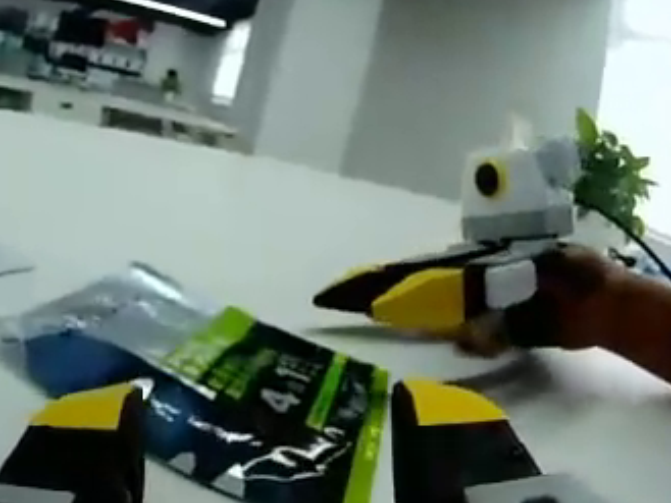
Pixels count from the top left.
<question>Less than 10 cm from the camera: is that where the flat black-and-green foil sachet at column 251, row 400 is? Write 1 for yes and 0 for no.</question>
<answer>0</answer>
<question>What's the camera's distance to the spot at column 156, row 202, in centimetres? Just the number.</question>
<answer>41.1</answer>
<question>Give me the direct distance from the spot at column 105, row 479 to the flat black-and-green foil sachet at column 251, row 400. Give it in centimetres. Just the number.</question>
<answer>10.1</answer>
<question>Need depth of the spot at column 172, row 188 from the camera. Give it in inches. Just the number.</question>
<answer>19.2</answer>
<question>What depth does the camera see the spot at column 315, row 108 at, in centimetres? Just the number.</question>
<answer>290.0</answer>
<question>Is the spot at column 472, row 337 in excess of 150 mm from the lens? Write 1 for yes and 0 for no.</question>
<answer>1</answer>
